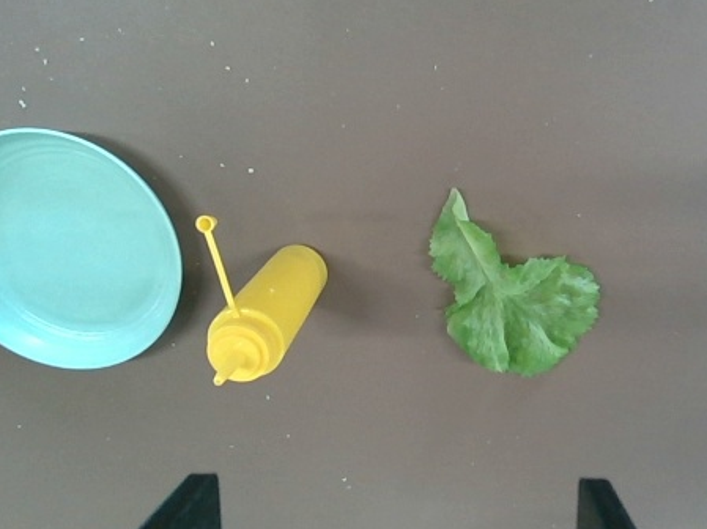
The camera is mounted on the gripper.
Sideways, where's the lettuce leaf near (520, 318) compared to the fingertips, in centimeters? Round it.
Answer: 8 right
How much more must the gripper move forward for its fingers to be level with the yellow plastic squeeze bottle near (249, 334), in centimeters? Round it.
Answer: 20
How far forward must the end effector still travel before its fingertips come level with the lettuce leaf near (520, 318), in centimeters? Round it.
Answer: 34
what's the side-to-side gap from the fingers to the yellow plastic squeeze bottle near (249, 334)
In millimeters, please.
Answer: 102 left
